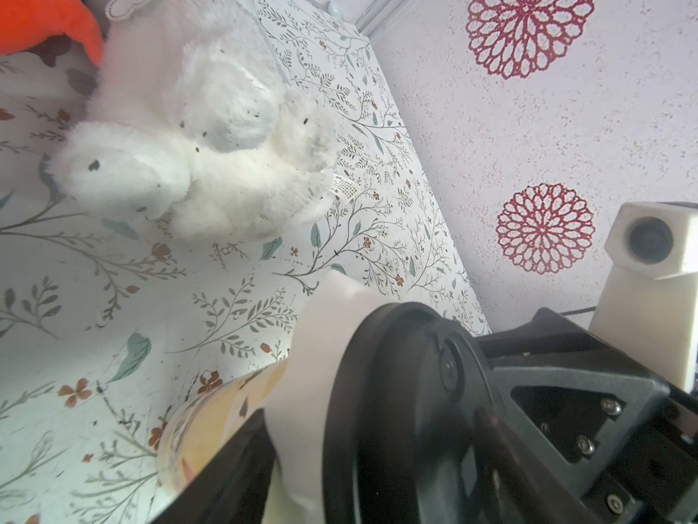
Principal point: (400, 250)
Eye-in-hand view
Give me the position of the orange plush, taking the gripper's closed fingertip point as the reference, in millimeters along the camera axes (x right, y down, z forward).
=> (-177, -170, 58)
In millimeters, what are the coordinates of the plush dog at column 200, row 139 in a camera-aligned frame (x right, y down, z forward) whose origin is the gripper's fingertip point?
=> (-85, -100, 47)
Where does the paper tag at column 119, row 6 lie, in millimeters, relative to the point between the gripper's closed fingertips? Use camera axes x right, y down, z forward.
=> (-151, -184, 79)
